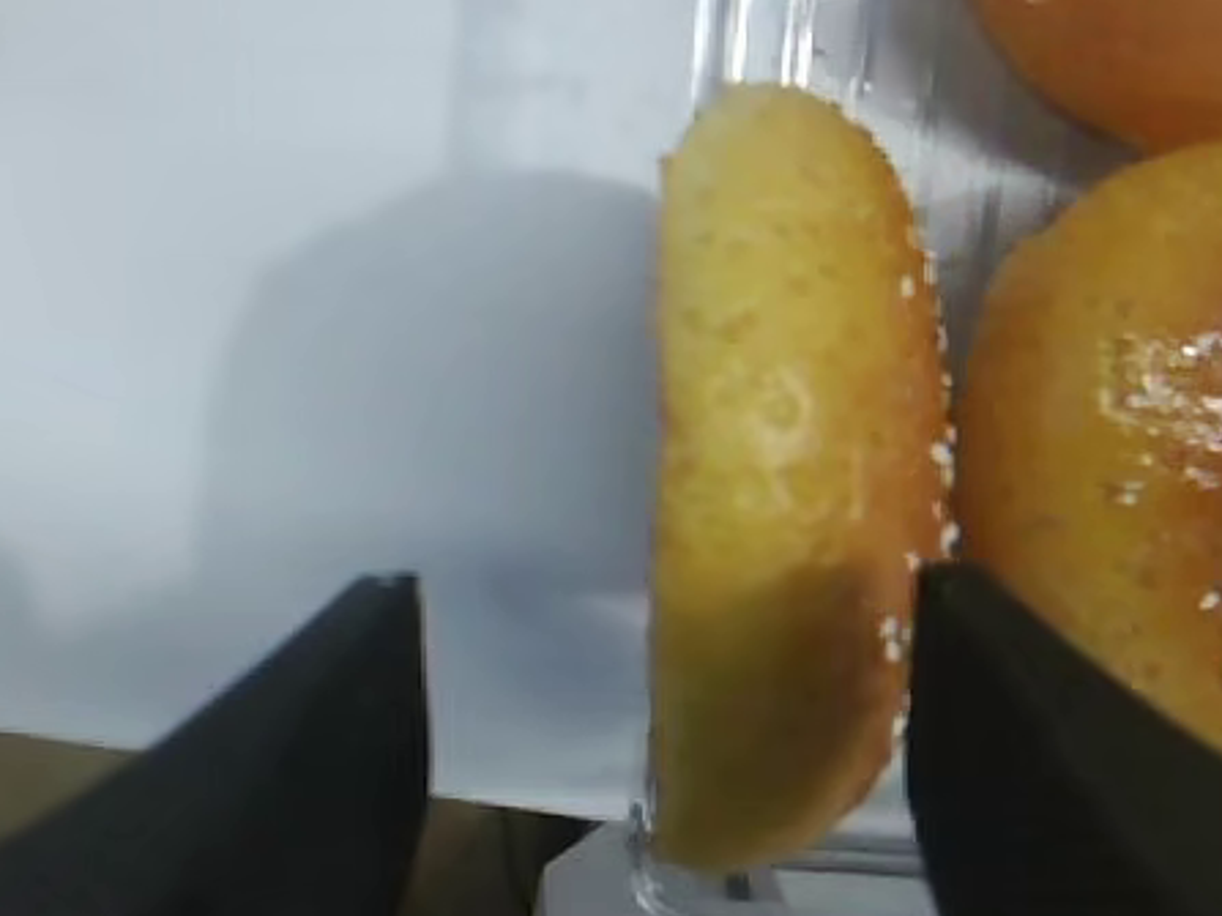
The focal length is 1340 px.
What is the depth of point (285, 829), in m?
0.083
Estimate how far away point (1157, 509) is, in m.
0.166
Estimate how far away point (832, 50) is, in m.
0.214
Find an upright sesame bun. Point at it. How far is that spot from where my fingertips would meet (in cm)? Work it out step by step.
Where the fingertips would meet: at (665, 716), depth ~ 12.1 cm
Upright sesame bun: at (794, 474), depth ~ 12.6 cm
Forward = object depth - fingertip depth = 12.6 - 12.1 = 0.5 cm
Right of the fingertips ~ 1.2 cm
Down from the fingertips ~ -2.2 cm
Total distance = sqrt(forward**2 + right**2 + down**2) = sqrt(0.5**2 + 1.2**2 + (-2.2)**2) = 2.6 cm
